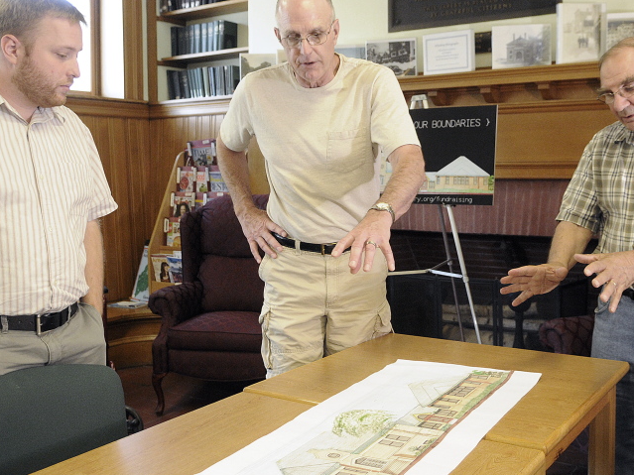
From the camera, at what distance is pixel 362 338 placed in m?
2.04

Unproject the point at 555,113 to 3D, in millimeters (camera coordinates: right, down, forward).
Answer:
(1201, -625, 3663)

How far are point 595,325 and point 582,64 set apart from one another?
1784mm

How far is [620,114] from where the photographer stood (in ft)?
6.47

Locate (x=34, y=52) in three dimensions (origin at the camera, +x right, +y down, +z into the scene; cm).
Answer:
(-66, -43, 172)

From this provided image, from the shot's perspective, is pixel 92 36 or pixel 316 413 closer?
pixel 316 413

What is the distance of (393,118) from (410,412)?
865mm

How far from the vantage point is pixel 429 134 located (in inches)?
137

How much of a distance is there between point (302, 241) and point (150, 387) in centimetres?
265

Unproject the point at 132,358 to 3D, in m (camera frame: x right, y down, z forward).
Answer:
(-1.20, 0.79, 4.78)

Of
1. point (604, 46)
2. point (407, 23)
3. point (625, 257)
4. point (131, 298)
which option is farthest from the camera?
point (131, 298)

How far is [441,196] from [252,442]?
236 centimetres

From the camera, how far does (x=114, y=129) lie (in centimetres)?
546

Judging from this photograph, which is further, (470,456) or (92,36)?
(92,36)

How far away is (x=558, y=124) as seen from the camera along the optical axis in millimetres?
3659

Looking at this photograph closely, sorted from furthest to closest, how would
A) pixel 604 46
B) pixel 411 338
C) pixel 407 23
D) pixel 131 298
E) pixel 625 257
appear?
1. pixel 131 298
2. pixel 407 23
3. pixel 604 46
4. pixel 411 338
5. pixel 625 257

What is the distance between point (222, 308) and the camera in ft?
13.6

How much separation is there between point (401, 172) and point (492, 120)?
5.13ft

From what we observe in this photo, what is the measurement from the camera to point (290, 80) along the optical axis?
2064mm

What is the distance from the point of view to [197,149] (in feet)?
17.2

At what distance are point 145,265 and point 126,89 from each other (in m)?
1.35

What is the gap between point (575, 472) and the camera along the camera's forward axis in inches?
117

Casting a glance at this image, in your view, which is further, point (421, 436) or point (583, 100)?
point (583, 100)
